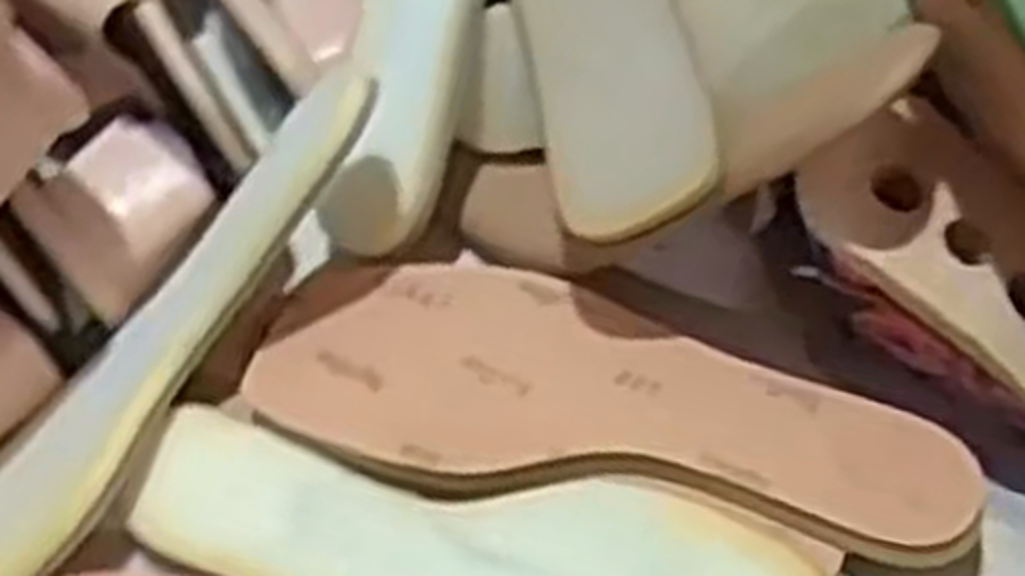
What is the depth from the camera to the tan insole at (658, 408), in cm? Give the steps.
Edge pixels: (261, 342), (989, 498)
True span across the view ≈ 25.1 cm
Apparent span = √((989 − 261)² + (498 − 342)²) = 745 px
Focal length ≈ 1600 px
Depth = focal length × true span / apparent span = 1600 × 25.1 / 745 = 53.9 cm
